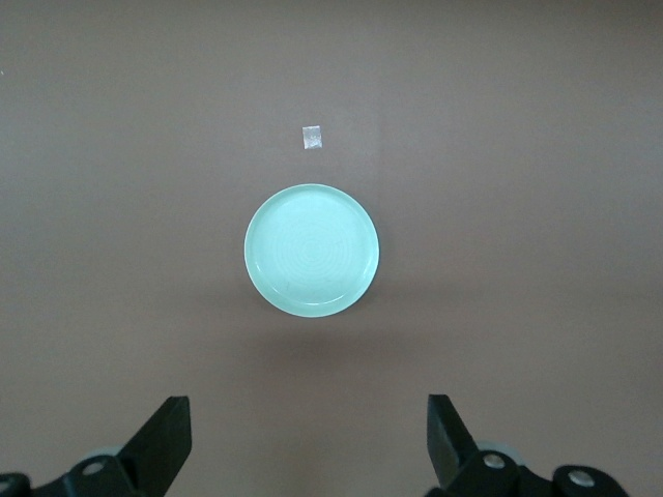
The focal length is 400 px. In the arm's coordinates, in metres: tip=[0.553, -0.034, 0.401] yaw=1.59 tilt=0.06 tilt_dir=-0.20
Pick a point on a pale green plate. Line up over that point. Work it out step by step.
Pale green plate: pixel (312, 251)
Where the gripper would land: (331, 253)
Offset right in the picture: about -0.027 m
Offset up in the picture: about 0.005 m
Picture right, in the arm's axes = (cos(yaw), sin(yaw)) = (cos(1.59), sin(1.59)) = (-0.019, 1.000)
Picture up, in the arm's axes = (-sin(yaw), cos(yaw)) = (-1.000, -0.019)
Move = offset right * picture right + offset up * picture up = -0.027 * (-0.019, 1.000) + 0.005 * (-1.000, -0.019) = (-0.004, -0.027) m
New position = tip + move = (0.553, -0.034) + (-0.004, -0.027) = (0.549, -0.061) m
Distance to move = sqrt((-0.004)^2 + (-0.027)^2) = 0.027 m
Already lined up (within 0.02 m)? 0.027 >= 0.02, so no
